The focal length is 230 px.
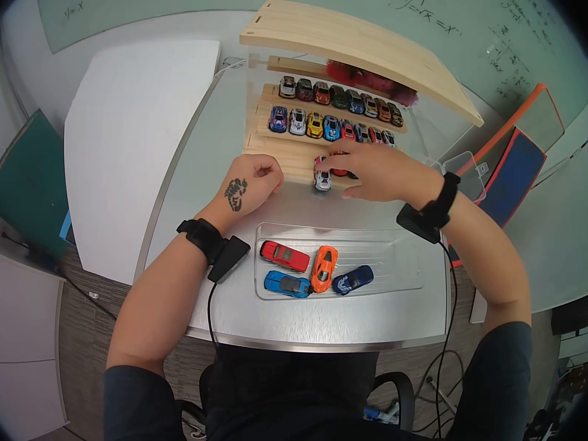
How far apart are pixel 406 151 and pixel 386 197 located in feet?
0.993

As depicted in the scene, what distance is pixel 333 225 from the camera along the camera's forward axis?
384mm

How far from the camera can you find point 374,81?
0.345m

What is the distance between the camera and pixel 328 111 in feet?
1.314

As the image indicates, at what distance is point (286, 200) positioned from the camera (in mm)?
385

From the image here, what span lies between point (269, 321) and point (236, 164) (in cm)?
23.1

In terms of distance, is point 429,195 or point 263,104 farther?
point 263,104

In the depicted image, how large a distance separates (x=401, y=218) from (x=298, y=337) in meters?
0.230

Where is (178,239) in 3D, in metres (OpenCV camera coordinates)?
(-0.149, 0.024, 0.265)

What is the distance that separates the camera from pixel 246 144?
39.6cm

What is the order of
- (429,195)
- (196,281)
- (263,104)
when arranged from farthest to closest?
(263,104) → (196,281) → (429,195)

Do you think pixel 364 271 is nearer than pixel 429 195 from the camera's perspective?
No

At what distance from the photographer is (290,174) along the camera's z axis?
15.73 inches

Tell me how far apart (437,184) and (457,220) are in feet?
0.170

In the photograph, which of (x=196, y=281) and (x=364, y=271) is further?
(x=364, y=271)

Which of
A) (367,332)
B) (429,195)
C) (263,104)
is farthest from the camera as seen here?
(263,104)

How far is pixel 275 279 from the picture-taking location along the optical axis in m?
0.317

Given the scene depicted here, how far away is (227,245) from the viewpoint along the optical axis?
0.297m

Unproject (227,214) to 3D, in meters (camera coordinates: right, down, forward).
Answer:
(-0.089, -0.009, 0.295)

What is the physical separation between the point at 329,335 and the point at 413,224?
0.205m

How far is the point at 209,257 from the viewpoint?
11.37 inches

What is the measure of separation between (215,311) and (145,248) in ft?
0.492

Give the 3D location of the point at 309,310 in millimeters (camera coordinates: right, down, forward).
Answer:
(25, 135, 323)
